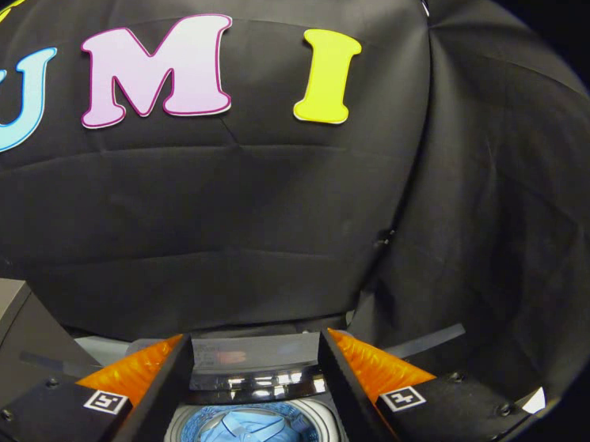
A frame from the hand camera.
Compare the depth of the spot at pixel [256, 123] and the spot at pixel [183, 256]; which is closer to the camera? the spot at pixel [256, 123]
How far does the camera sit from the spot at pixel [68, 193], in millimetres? 468 millimeters
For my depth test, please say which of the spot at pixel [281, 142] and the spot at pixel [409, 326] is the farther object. the spot at pixel [409, 326]
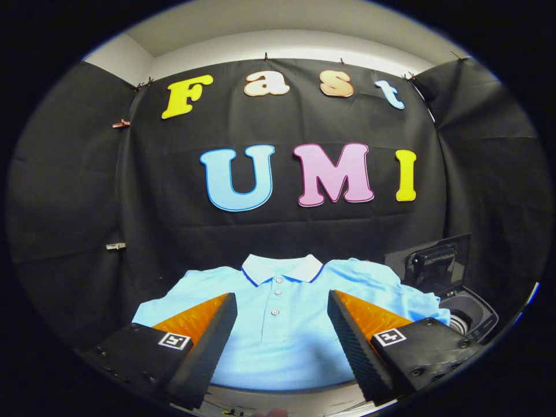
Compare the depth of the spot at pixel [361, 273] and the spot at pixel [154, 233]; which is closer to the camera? the spot at pixel [361, 273]
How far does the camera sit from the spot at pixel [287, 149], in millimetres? 806 millimeters
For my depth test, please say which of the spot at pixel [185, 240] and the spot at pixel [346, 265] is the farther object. the spot at pixel [185, 240]
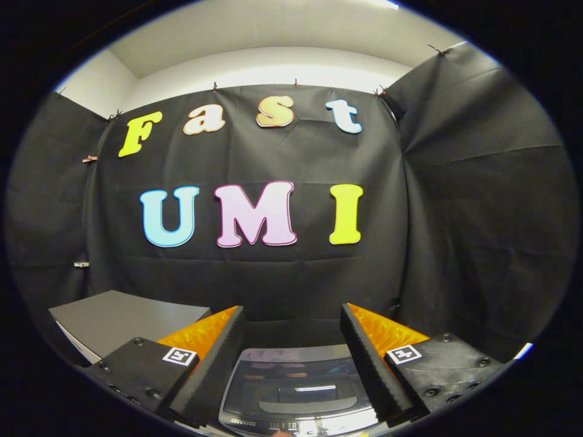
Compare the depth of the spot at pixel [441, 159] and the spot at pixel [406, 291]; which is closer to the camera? the spot at pixel [441, 159]
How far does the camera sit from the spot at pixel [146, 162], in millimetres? 803 millimeters
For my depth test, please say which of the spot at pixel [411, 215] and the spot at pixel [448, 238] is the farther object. the spot at pixel [411, 215]
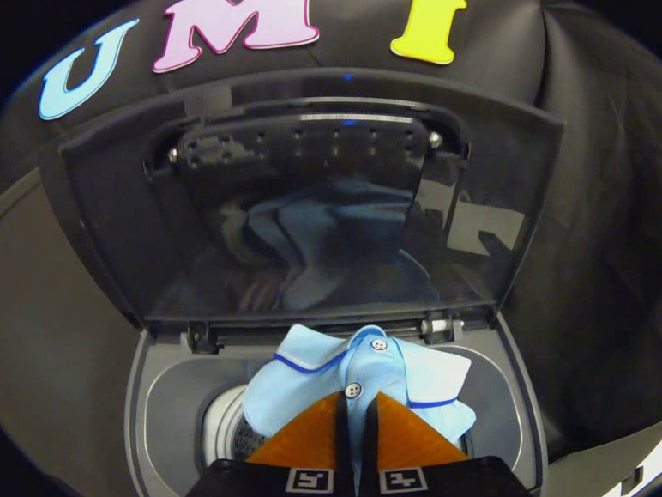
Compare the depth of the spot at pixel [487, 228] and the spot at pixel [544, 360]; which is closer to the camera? the spot at pixel [487, 228]
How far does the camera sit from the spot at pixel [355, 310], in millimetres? 236 millimeters
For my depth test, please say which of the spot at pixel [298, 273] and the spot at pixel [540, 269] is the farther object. the spot at pixel [540, 269]
